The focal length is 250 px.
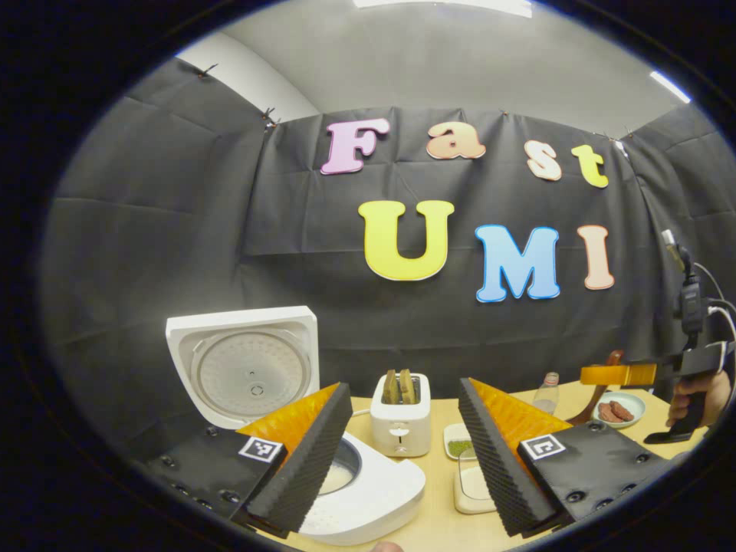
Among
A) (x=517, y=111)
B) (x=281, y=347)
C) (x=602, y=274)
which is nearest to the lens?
(x=281, y=347)

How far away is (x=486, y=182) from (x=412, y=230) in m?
0.396

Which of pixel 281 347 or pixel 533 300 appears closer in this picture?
pixel 281 347

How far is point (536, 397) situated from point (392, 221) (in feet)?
2.656

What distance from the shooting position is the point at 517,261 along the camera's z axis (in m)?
0.822

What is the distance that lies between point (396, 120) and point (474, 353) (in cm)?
123.2

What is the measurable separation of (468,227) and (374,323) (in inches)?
21.80

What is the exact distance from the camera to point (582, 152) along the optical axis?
725mm

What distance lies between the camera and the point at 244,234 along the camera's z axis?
1.004 metres

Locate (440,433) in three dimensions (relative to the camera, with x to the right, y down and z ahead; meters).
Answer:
(0.187, 0.507, 0.534)

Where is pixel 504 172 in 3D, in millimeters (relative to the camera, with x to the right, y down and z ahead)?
(560, -511, 835)

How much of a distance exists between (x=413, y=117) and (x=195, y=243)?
113.3 cm

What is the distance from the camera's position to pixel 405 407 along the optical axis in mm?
469

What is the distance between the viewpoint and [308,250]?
3.126 ft

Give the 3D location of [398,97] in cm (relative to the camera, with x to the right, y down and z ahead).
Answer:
(23.2, -215.5, 193.1)

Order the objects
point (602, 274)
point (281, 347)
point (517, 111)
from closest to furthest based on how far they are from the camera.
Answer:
point (281, 347) < point (602, 274) < point (517, 111)

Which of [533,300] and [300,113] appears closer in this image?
[533,300]

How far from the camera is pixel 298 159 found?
0.995m

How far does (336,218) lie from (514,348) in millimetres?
926

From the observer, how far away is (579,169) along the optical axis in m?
0.744

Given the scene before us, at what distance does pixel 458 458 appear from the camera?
0.401 m

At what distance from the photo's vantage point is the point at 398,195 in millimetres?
919

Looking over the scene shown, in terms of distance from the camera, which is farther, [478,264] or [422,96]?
[422,96]
